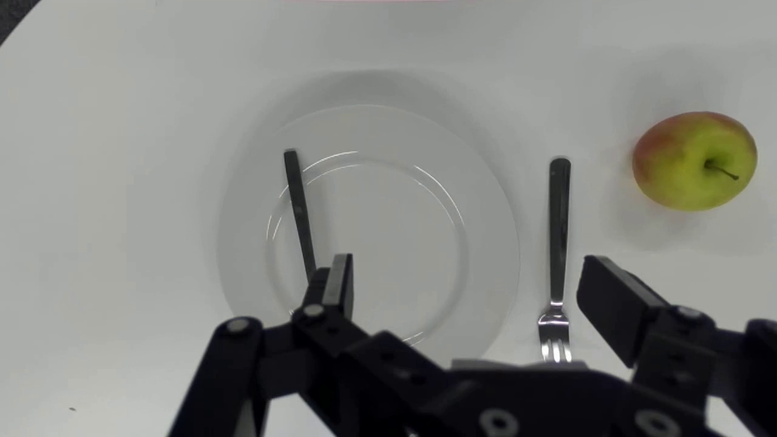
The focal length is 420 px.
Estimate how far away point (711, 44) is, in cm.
30.5
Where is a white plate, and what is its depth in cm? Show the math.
Position in the image: (408, 207)
Endpoints: (226, 193), (517, 256)
Span in the image = √((517 - 226)² + (256 - 193)²) = 298 px
Physical span ≈ 24.5 cm
Depth = focal length · physical span / span in the image = 420 · 24.5 / 298 = 34.5 cm
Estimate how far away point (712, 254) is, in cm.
32.8
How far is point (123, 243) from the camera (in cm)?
40.0
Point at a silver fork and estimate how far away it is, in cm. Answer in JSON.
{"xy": [554, 322], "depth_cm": 35.4}
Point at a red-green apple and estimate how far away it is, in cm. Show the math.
Position in the image: (694, 158)
Endpoints: (694, 111), (694, 210)
Span in the image = 210 - 111 = 99 px
Physical span ≈ 6.4 cm
Depth = focal length · physical span / span in the image = 420 · 6.4 / 99 = 27.2 cm
